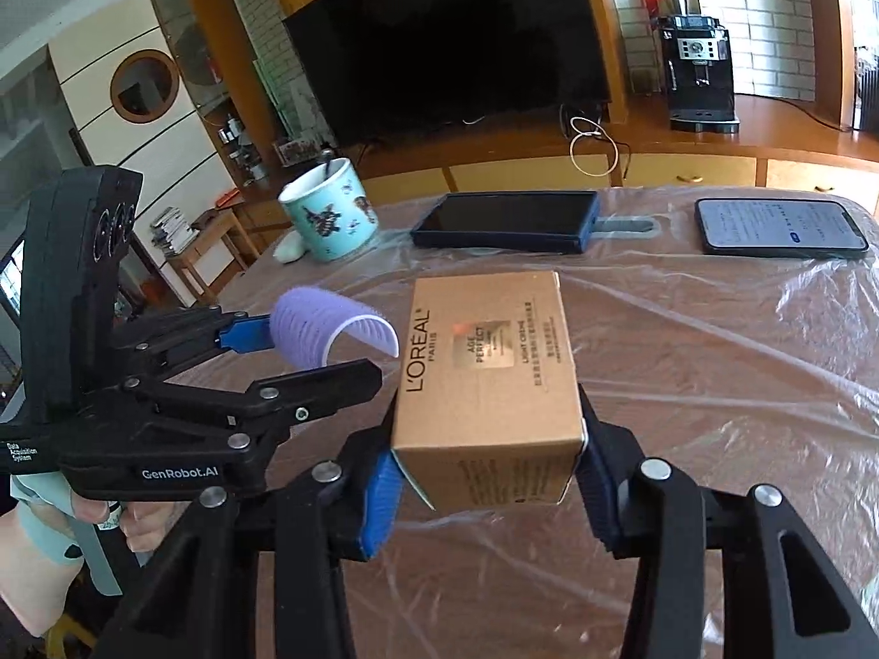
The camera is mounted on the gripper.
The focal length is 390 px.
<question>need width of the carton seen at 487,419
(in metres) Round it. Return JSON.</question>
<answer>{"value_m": 0.04}</answer>
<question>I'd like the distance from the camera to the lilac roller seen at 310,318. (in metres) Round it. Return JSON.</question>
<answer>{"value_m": 0.16}</answer>
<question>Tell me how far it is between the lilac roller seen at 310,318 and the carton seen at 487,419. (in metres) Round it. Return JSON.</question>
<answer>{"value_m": 0.11}</answer>
